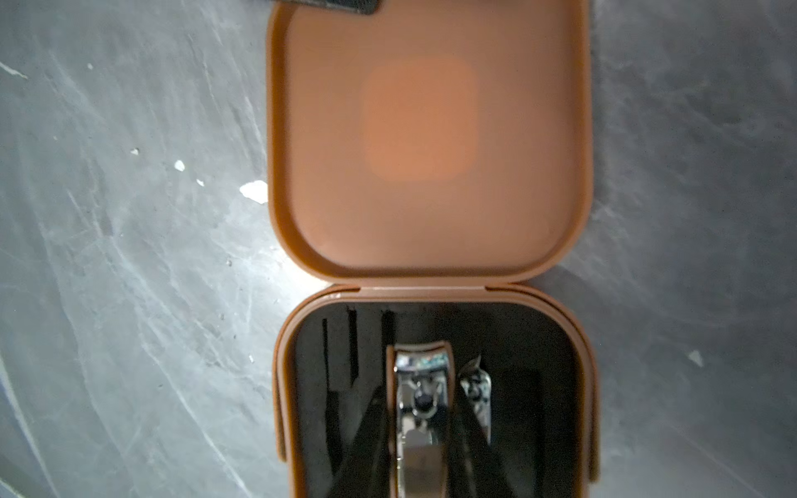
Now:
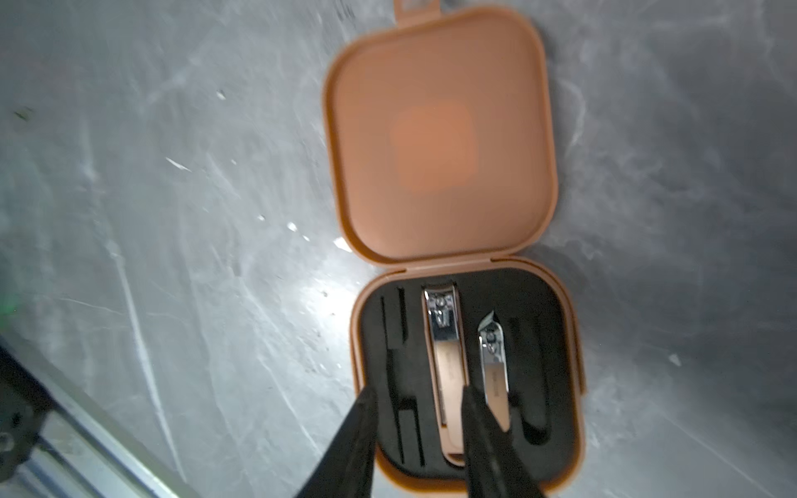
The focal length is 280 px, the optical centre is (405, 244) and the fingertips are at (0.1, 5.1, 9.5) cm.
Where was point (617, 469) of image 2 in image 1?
[609, 491]
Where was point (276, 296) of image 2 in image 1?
[162, 264]
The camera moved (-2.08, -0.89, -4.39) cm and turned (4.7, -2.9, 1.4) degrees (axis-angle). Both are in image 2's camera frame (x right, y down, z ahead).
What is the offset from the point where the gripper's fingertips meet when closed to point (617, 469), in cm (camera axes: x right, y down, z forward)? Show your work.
Match in image 1: (609, 491)
Lens distortion: small
Corrected for the turn = (609, 491) rotated by (-4.7, 2.9, -1.4) degrees = (657, 541)
Shift in y = 541 − 469 = 72 px
Pixels from centre = 541 − 244 = 297 px
Depth = (focal length × move down − pixels from centre × move ahead) ÷ shift = (280 × (-0.89) − 297 × (-4.39)) ÷ 72 = (-249.2 − (-1303.83)) ÷ 72 = 1054.63 ÷ 72 = 14.6 cm
Right of the camera ≈ 11.1 cm
Down from the camera ≈ 11.0 cm
From the fingertips = (right, down, depth) − fingertips = (11.1, 11.0, 14.6) − (0.1, 5.1, 9.5) = (11.0, 5.9, 5.1) cm
Between the fingers? no
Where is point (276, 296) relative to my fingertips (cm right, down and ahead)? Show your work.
Match in image 1: (162, 264)
Lens distortion: small
Corrected for the turn = (162, 264) rotated by (-4.7, 2.9, -1.4) degrees = (184, 292)
Shift in x = 184 − 276 = -92 px
Pixels from centre = 184 − 405 = -221 px
Depth = (focal length × move right − pixels from centre × move ahead) ÷ shift = (280 × (-2.08) − (-221) × (-4.39)) ÷ (-92) = (-582.4 − 970.19) ÷ (-92) = -1552.59 ÷ (-92) = 16.9 cm
Right of the camera ≈ -7.8 cm
Down from the camera ≈ 2.9 cm
From the fingertips = (right, down, depth) − fingertips = (-7.8, 2.9, 16.9) − (0.1, 5.1, 9.5) = (-7.9, -2.2, 7.4) cm
Between the fingers? no
